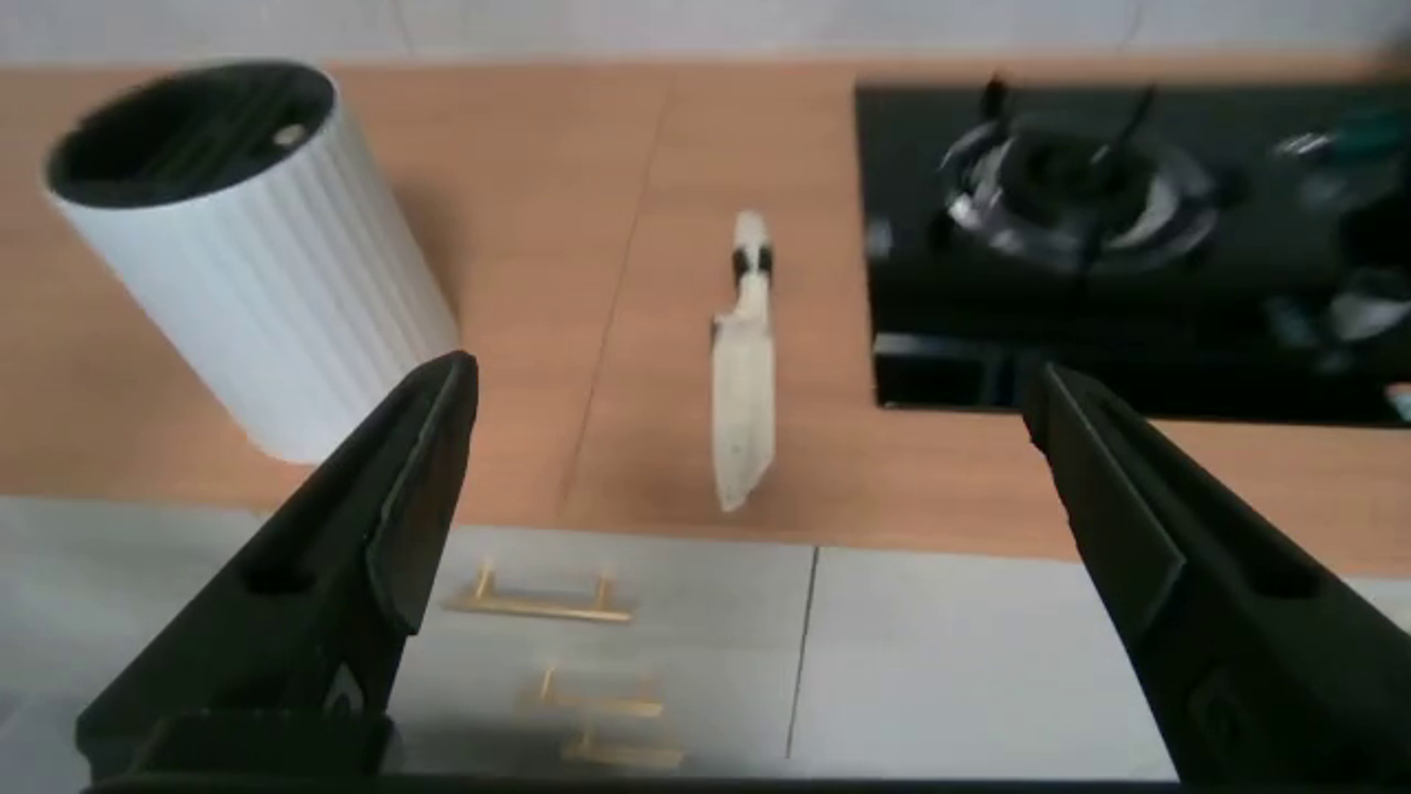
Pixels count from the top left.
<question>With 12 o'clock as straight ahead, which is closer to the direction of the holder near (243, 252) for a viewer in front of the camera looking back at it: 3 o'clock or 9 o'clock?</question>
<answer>3 o'clock</answer>
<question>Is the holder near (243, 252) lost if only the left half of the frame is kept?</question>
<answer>no</answer>
